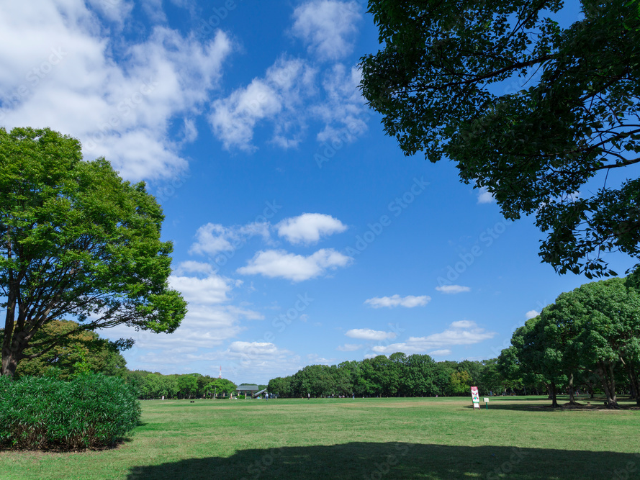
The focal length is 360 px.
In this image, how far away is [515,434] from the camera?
1517 cm

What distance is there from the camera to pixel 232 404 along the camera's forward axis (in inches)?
2543

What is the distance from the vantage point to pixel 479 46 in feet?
21.3

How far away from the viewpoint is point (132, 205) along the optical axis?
1726 centimetres

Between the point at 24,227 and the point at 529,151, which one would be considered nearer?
the point at 529,151

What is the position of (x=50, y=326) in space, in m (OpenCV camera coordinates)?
(-24.85, 7.95, 32.01)

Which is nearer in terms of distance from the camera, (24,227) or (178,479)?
(178,479)

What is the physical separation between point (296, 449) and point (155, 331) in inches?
366

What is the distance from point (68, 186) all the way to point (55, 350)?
559 inches

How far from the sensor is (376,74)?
22.7 feet

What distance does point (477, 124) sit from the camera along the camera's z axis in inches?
216

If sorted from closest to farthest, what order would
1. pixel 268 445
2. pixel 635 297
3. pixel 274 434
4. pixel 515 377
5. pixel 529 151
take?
1. pixel 529 151
2. pixel 268 445
3. pixel 274 434
4. pixel 635 297
5. pixel 515 377

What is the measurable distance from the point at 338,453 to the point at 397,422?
484 inches

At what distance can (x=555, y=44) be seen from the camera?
20.7 feet

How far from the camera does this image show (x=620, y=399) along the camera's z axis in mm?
48080

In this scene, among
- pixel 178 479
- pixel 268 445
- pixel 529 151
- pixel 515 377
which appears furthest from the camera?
pixel 515 377

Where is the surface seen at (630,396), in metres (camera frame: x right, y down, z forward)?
(47.37, 23.90, 56.84)

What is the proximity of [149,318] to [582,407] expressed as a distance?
119ft

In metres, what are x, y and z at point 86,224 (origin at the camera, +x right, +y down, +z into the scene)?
(-9.64, -0.63, 14.35)

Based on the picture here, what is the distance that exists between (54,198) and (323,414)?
24.6m

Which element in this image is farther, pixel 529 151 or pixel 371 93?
pixel 371 93

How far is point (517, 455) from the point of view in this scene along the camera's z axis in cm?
1037

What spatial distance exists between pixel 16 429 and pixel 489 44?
15.6 m
